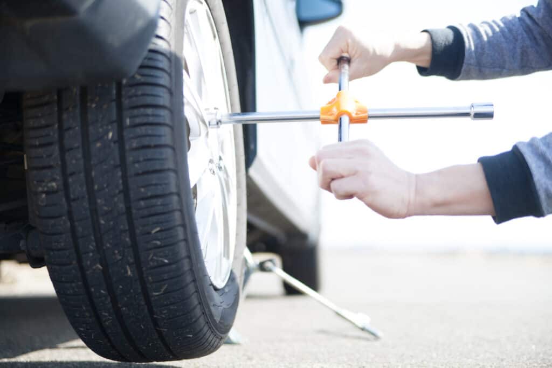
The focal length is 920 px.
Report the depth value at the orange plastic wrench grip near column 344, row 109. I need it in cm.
123.0 cm

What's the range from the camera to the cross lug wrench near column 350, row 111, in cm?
123.0 cm

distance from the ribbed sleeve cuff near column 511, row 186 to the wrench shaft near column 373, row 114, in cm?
22.0 cm

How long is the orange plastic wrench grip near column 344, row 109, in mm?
64 mm

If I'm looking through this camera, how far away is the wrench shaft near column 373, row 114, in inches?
48.5 in

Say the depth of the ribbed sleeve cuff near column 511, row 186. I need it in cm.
110.8 cm

